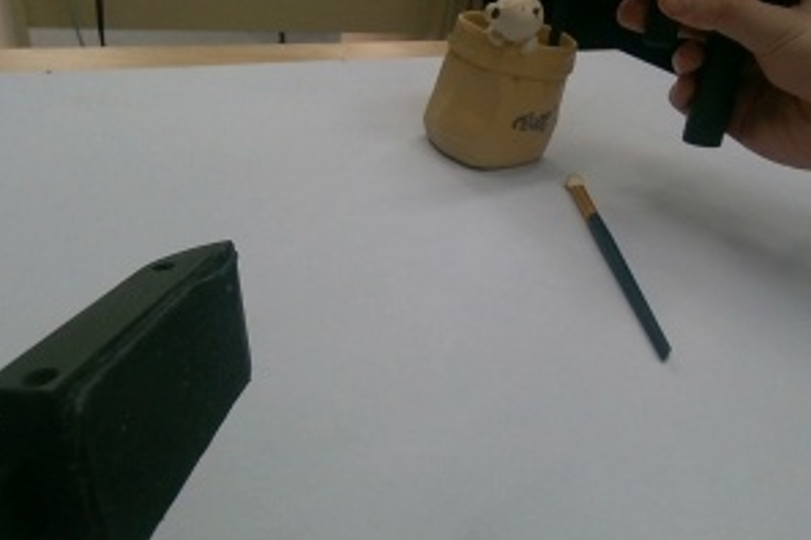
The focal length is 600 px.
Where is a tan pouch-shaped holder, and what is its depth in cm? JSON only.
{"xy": [495, 99], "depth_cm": 33.8}
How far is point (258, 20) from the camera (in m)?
1.590
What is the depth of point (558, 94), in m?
0.361
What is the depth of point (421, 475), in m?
0.179
